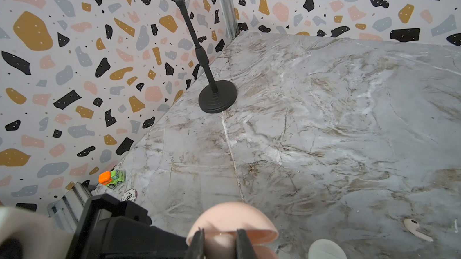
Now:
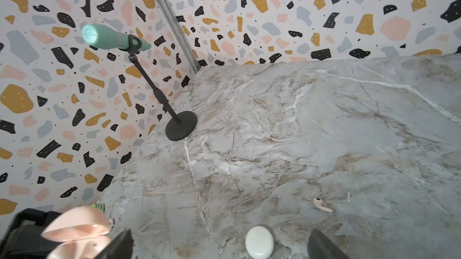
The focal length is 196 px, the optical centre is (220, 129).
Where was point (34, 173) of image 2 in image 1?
[49, 125]
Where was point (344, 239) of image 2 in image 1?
out of view
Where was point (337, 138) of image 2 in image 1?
[433, 145]
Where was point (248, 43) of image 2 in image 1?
[310, 8]
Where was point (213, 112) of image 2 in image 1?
[258, 86]
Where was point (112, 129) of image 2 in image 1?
[138, 88]
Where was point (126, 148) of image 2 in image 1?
[149, 112]
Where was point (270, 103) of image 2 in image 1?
[335, 86]
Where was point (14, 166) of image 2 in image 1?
[28, 113]
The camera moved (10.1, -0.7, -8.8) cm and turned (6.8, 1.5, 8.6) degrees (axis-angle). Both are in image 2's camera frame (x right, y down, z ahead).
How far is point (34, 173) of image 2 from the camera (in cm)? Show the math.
In image 1: (49, 125)
Lens distortion: small
Without the rotation = (49, 125) rotated by (-6.8, -1.5, -8.6) degrees = (41, 175)
Disparity in x = 41 - 34 = 7 px, too small to triangulate
Depth by eye ≈ 52.9 cm
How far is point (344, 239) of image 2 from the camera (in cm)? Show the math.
In image 1: out of view, so can't triangulate
Depth by eye ≈ 31.1 cm
